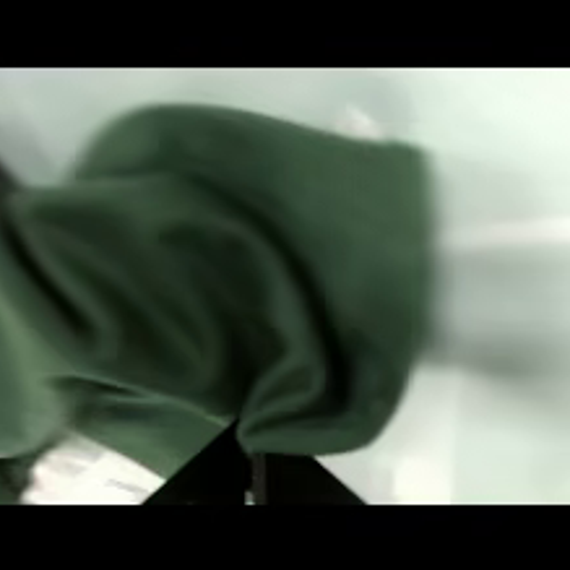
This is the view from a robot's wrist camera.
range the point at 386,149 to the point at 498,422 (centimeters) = 7.6
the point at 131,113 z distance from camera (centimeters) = 15.9
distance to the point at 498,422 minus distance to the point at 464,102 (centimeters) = 3.9
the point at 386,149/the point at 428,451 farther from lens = point at 428,451
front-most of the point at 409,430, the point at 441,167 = point at 441,167
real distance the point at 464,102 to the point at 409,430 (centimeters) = 9.5
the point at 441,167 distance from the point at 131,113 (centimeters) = 8.3
